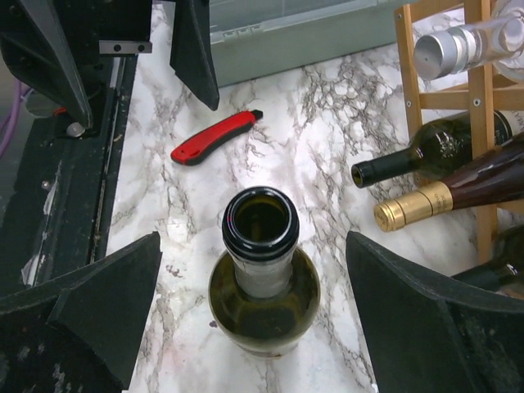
Viewing this photo on a small screen that starts at the top and scrolls down, which of the red box cutter or the bottle at pixel (264,284) comes into view last?
1. the red box cutter 2. the bottle
2.
If you read the image row by row starting at the top edge, which of the red box cutter or the bottle at pixel (264,284) comes up first?
1. the red box cutter 2. the bottle
1.
Which side edge of the image, left or right, would the wine rack at pixel (488,92) reach first if pushed sideways along the shortest route out?
1. left 2. right
2.
Is the gripper's left side, from the camera's view, the side facing the red box cutter?
1. yes 2. no
1.
If the left and right halves of the photo were swapped, would the part of the wine rack at pixel (488,92) end up in the right half?
1. no 2. yes
1.
Would the red box cutter survive a crop that discards everything to the left of the gripper?
1. yes 2. no
2.
